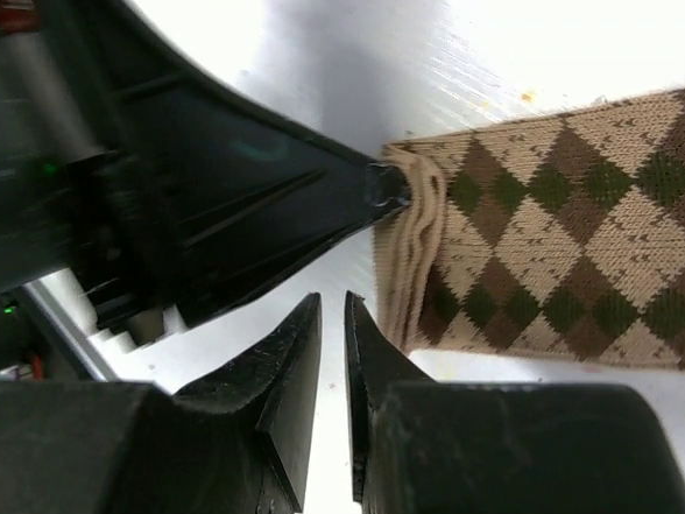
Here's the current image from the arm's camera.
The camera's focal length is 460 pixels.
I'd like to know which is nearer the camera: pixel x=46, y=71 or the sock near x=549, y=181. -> pixel x=46, y=71
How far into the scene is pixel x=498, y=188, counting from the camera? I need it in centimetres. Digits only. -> 14.5
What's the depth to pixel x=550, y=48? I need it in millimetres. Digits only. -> 135
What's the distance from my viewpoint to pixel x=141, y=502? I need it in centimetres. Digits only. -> 3.6
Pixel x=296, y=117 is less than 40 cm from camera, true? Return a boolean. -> true
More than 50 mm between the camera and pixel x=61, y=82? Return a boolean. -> true
